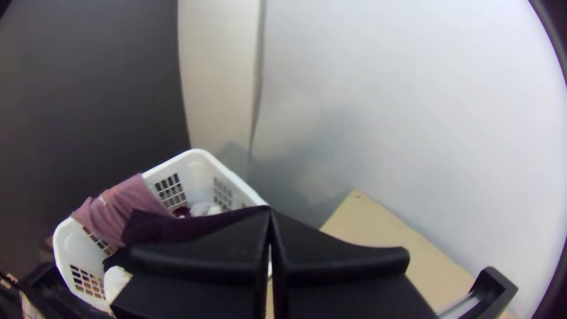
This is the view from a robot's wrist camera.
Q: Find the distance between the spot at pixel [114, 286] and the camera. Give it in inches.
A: 12.4in
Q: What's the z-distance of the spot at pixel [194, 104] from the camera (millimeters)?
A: 970mm
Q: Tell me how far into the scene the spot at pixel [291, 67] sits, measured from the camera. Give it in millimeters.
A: 504mm
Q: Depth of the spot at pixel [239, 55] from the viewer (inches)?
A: 24.2in
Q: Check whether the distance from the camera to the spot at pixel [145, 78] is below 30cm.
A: no
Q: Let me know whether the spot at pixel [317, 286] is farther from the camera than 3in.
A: no
